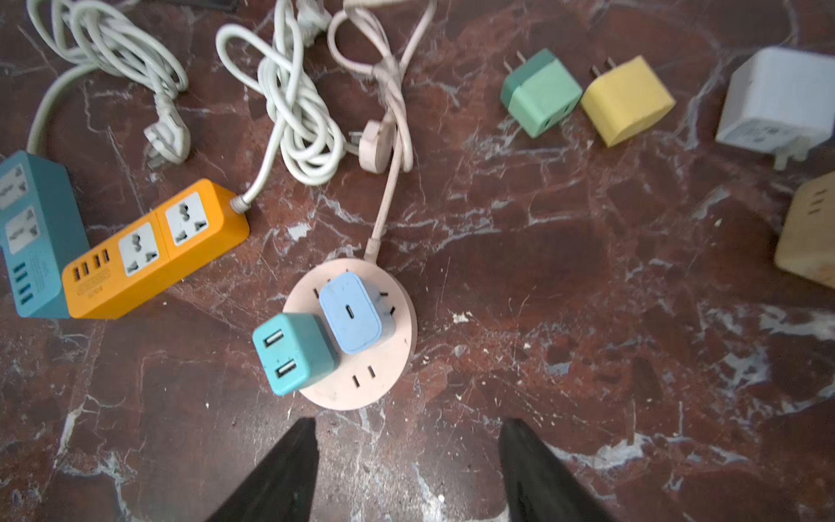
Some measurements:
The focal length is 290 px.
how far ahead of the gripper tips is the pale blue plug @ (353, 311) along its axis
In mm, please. approx. 80 millimetres
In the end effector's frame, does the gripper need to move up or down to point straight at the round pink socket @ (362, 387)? down
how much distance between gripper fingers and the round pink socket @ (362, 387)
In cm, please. approx. 11.9 centimetres
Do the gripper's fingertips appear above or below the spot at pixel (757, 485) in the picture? above
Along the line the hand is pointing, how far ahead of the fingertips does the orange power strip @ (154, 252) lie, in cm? approx. 16.3 centimetres
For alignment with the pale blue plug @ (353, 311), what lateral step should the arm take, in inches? 1.3 inches to the left
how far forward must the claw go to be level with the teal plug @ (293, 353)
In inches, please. approx. 2.6 inches
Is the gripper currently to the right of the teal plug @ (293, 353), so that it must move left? yep
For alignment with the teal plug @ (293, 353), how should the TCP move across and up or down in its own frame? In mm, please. 67 millimetres to the left, 31 millimetres down
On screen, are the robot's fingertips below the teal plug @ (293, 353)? yep
